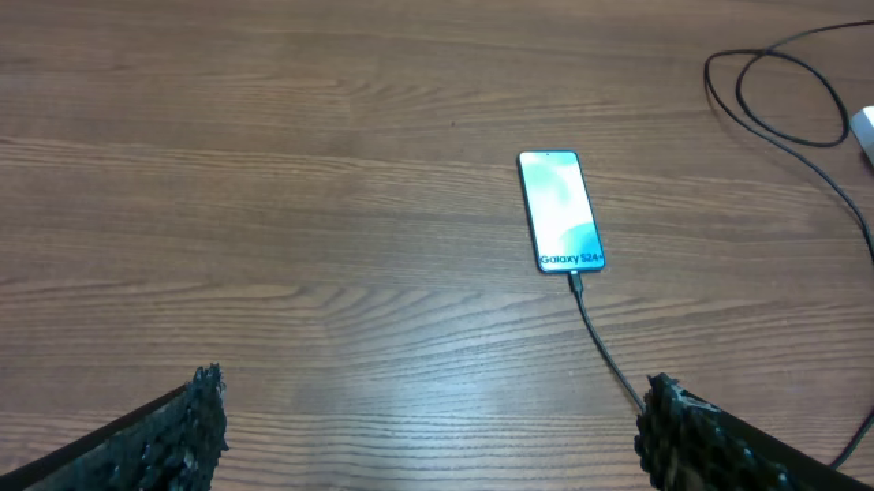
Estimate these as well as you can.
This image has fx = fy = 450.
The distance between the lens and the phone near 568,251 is 48.6 centimetres.
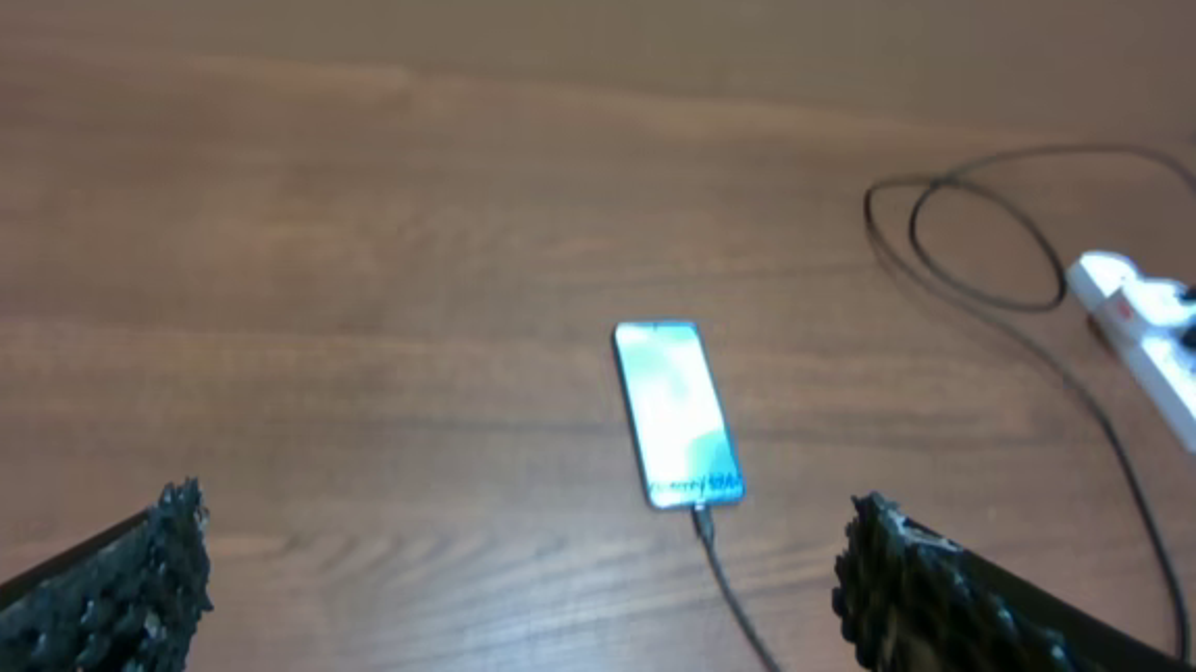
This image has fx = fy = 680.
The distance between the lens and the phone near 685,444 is 52.0 centimetres.
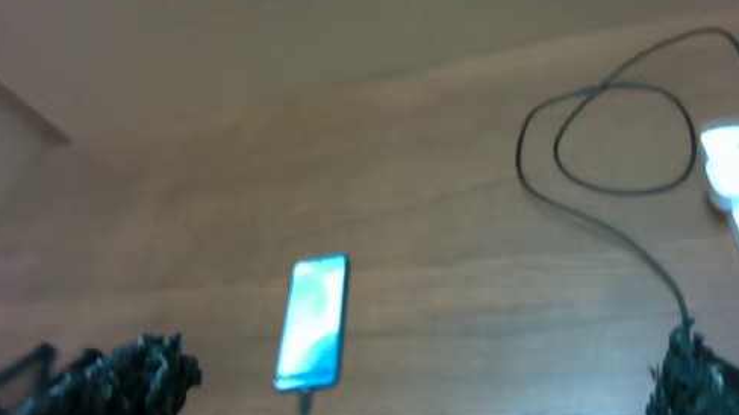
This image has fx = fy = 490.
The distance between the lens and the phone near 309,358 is 54.4 centimetres.
